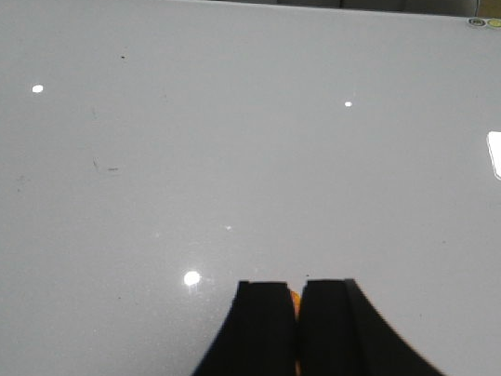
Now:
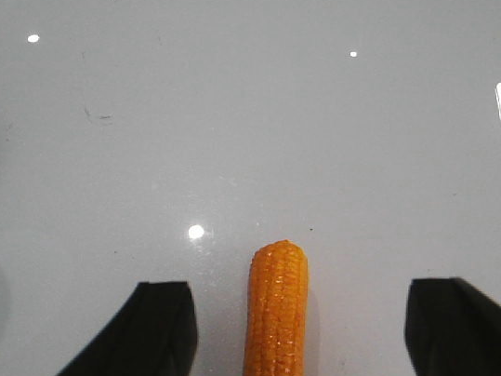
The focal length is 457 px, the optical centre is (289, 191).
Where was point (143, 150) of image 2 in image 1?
[148, 199]
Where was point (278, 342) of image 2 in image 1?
out of view
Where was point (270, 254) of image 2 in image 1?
hidden
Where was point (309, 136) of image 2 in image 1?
[308, 184]
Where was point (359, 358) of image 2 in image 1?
out of view
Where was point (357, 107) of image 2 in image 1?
[354, 156]
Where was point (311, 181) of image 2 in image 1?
[310, 228]
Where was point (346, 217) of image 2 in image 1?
[344, 263]
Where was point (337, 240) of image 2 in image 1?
hidden
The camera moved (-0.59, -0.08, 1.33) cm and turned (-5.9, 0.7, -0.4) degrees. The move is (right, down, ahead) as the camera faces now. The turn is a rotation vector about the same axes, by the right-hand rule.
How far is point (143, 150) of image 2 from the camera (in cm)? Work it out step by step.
Match in image 1: (148, 199)
Lens distortion: small
With the camera's turn undone = (148, 199) rotated by (5.9, -0.7, 0.4) degrees = (141, 151)
Shift in x = 141 − 143 = -2 px, too small to triangulate
Depth ≈ 44.3 cm
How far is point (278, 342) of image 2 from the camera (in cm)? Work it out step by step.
Match in image 1: out of view, so can't triangulate
Depth ≈ 29.7 cm
